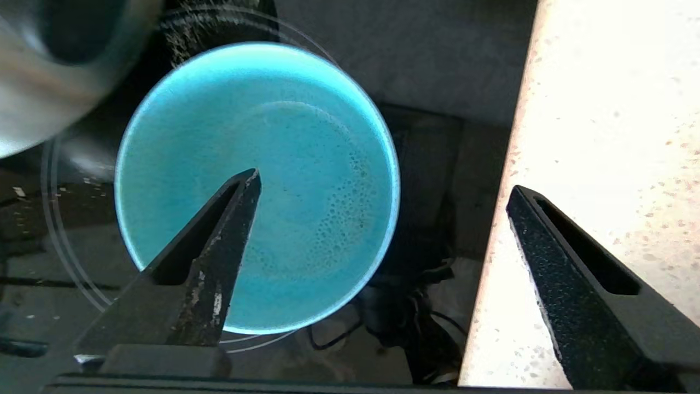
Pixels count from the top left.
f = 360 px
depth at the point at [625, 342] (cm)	6.5
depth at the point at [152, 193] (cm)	15.3
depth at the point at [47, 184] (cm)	20.3
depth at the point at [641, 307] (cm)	7.0
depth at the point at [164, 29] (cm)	19.3
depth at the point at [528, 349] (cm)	18.8
